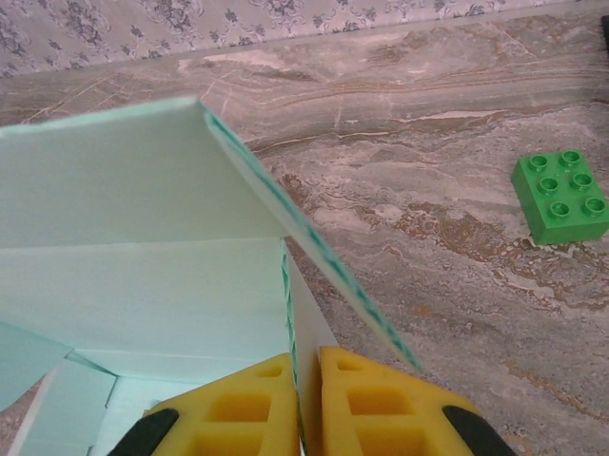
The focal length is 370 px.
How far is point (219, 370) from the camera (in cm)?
18.9
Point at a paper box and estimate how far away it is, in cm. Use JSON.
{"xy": [150, 279], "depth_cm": 11.6}
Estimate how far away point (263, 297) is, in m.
0.118
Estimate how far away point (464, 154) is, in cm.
24.5
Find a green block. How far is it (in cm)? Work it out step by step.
Location: (563, 203)
Endpoints: (544, 154), (578, 241)
Apparent size = sqrt((578 - 544)^2 + (241 - 154)^2) = 93 px
Real size: about 5.0 cm
Depth = focal length * real size / apparent size = 370 * 5.0 / 93 = 19.9 cm
